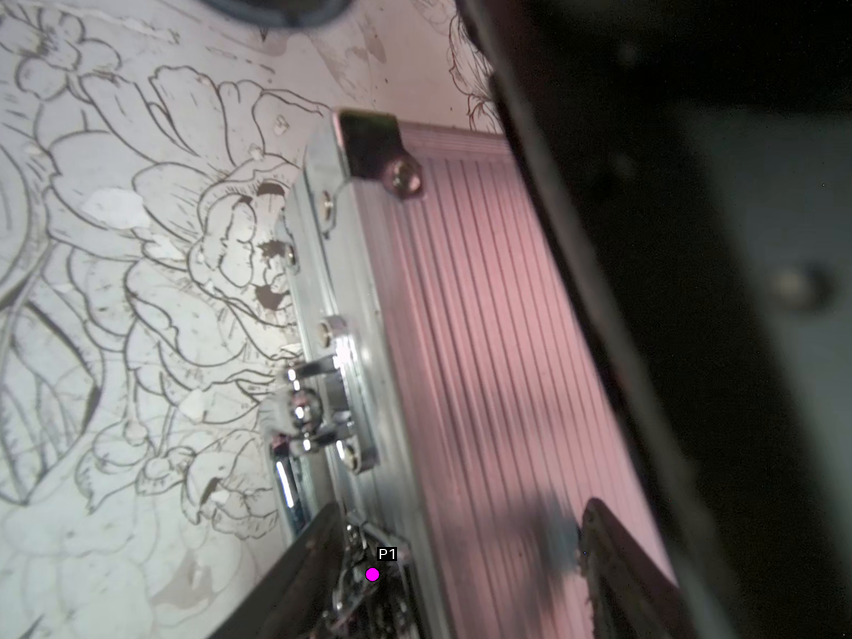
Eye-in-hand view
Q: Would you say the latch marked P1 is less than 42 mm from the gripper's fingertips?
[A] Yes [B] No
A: A
